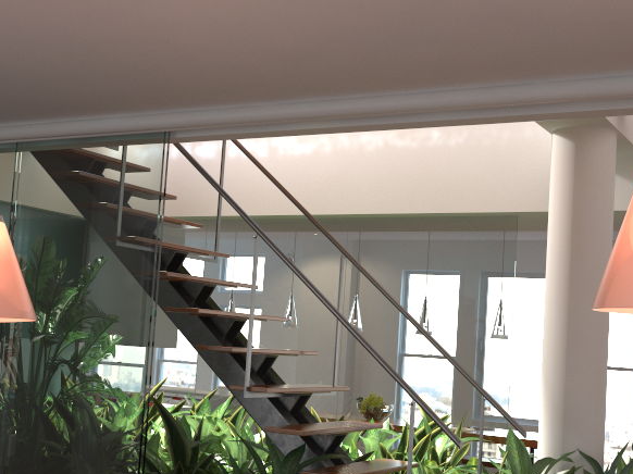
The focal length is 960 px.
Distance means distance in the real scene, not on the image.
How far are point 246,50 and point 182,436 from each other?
222 centimetres

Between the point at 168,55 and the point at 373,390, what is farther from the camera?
the point at 373,390

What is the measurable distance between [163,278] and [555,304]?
77.4 inches

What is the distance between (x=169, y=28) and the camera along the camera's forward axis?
307 centimetres

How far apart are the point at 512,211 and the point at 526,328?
5.06 meters

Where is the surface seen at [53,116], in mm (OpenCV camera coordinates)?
(-1199, -548, 4446)

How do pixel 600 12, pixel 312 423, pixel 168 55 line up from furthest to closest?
pixel 312 423 → pixel 168 55 → pixel 600 12

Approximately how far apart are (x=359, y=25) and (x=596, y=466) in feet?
9.18

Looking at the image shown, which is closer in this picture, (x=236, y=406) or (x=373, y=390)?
(x=373, y=390)

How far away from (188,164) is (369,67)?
4011mm

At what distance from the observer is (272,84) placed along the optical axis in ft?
11.9

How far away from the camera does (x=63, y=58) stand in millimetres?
3477

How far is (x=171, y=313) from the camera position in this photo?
4.79 m

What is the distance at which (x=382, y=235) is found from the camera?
21.2 feet

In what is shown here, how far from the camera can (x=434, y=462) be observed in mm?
5243

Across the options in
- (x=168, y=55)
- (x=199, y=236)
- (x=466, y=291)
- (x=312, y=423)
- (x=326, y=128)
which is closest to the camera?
(x=168, y=55)

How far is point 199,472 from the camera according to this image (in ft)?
15.2

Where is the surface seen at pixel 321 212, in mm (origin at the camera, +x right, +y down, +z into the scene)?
(34, -165, 6564)

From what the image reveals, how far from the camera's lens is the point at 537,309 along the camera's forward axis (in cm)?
1064

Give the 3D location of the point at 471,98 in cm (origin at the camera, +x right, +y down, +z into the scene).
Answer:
(56, -50, 347)

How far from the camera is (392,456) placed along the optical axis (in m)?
5.43

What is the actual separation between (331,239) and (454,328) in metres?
1.51

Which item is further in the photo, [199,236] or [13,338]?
[199,236]
